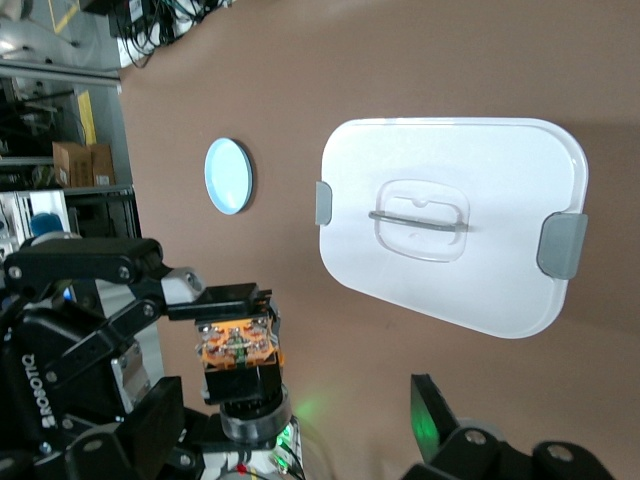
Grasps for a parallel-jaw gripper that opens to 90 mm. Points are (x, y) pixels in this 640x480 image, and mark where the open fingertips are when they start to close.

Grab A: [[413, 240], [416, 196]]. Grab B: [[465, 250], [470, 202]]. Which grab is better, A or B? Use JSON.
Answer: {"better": "A", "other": "misses"}

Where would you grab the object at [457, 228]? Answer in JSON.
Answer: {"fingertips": [[411, 229], [414, 206]]}

